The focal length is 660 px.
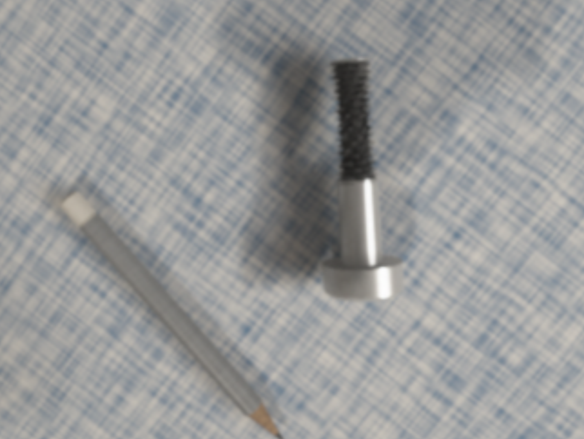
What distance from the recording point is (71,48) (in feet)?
0.630

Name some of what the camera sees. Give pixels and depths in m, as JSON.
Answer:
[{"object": "bolt", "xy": [358, 198], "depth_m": 0.184}, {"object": "pen", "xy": [167, 311], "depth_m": 0.197}]

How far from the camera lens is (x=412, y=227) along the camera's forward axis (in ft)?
0.666

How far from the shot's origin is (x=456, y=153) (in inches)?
7.89

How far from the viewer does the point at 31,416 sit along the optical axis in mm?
207

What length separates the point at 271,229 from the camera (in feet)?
0.661

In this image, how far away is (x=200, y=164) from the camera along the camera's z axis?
7.80 inches

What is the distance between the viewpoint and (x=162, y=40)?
7.59 inches
